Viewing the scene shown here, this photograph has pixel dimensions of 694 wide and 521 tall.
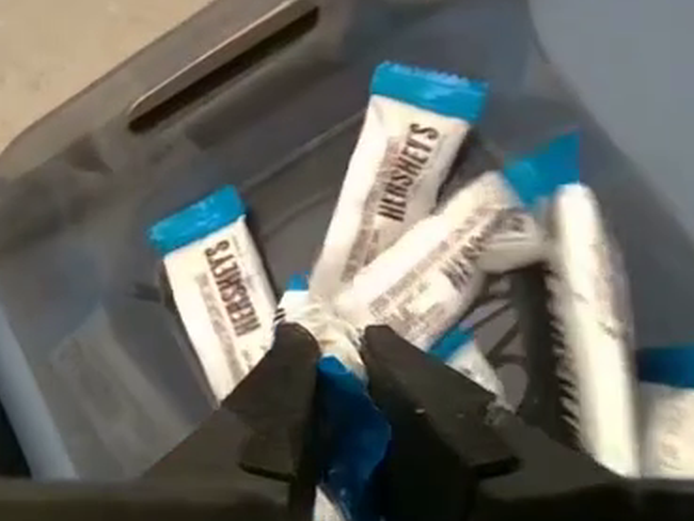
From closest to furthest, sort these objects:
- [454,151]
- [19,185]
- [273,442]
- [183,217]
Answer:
[273,442]
[19,185]
[454,151]
[183,217]

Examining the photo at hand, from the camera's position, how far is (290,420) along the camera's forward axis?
7.0 cm

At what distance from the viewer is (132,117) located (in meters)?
0.15

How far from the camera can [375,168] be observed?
17.1 cm

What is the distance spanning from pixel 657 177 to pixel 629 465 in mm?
96

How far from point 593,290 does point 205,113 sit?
0.11m

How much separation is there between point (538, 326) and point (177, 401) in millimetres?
112

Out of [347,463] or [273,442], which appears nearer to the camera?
[273,442]

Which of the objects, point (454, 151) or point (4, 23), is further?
point (4, 23)

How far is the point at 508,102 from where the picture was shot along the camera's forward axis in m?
0.21

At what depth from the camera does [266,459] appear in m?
0.06

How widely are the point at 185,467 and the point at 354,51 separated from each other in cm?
17.3

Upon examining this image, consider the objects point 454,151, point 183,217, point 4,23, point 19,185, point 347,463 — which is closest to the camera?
point 347,463

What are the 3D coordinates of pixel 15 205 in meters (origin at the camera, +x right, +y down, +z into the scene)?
(-0.083, -0.014, 0.145)

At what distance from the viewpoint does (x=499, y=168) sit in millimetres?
201

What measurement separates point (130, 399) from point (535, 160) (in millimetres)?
140

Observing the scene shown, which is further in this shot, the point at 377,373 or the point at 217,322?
the point at 217,322

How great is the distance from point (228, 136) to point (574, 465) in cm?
15.6

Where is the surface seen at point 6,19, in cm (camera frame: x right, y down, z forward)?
(-69.6, -49.3, 117.1)

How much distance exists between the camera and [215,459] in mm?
60

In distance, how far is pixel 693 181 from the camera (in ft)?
0.64

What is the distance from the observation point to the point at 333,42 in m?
0.20

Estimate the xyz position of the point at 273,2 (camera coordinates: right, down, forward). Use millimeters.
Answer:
(-17, -60, 140)
